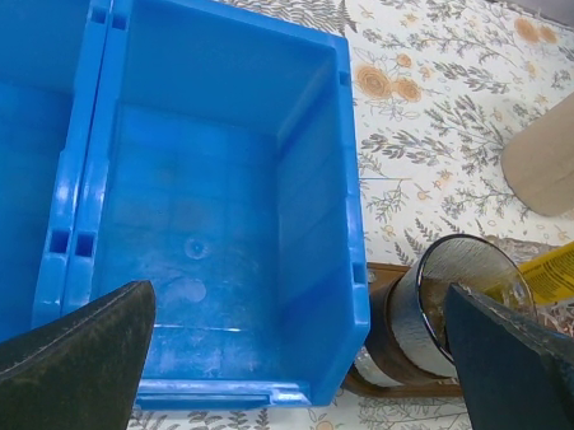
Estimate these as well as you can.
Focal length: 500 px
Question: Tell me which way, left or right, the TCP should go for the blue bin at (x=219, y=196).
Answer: left

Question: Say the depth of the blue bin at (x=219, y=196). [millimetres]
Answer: 384

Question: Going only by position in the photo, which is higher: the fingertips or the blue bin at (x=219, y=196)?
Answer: the blue bin at (x=219, y=196)

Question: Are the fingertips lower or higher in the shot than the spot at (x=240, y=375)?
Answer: higher

